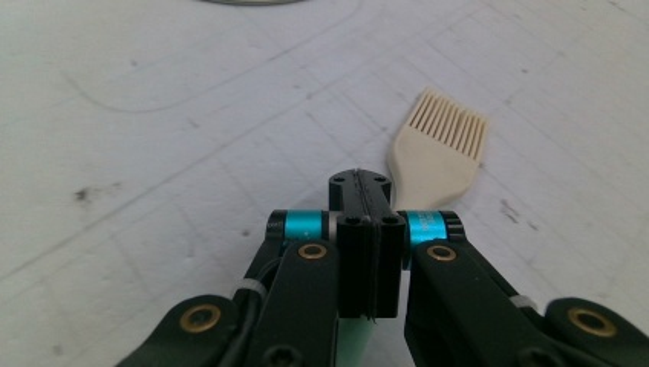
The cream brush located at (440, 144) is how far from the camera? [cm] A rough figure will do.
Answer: 13 centimeters.
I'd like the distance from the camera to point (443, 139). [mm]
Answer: 132 millimeters.
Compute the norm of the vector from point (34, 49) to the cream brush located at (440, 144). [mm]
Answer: 163 millimeters.
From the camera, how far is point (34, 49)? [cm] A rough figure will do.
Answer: 13 centimeters.
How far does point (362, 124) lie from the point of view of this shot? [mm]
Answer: 134 millimeters.
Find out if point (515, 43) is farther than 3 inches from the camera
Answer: Yes.
